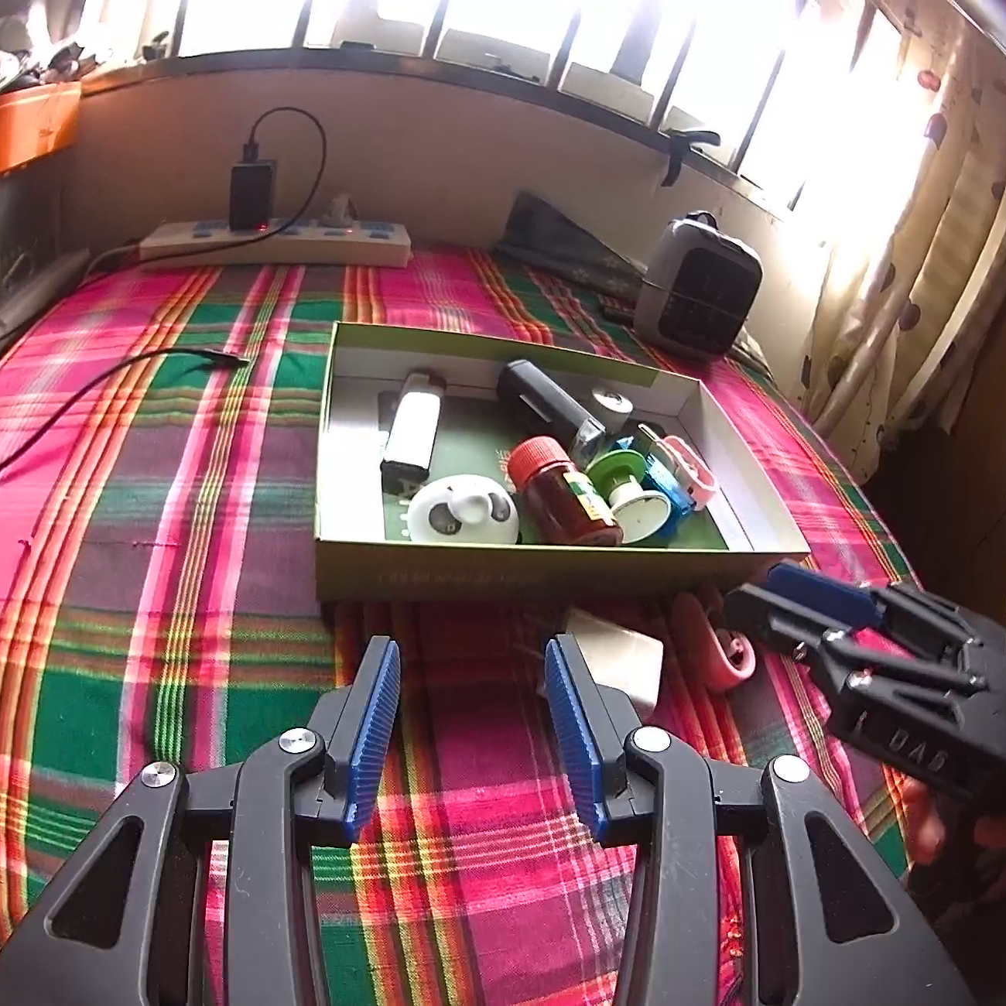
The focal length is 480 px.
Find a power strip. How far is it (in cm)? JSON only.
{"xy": [276, 240], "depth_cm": 33.7}
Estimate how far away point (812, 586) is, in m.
0.169
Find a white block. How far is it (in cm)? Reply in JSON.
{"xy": [621, 658], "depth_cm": 15.7}
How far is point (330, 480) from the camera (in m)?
0.199
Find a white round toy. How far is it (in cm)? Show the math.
Pixel: (462, 511)
Edges: (407, 508), (516, 508)
Apparent size = 516 - 407 = 109 px
Actual size ≈ 4.3 cm
Depth = focal length · actual size / apparent size = 480 · 4.3 / 109 = 18.9 cm
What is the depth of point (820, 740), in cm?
17.2
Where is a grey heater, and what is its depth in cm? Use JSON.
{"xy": [698, 290], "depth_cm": 36.0}
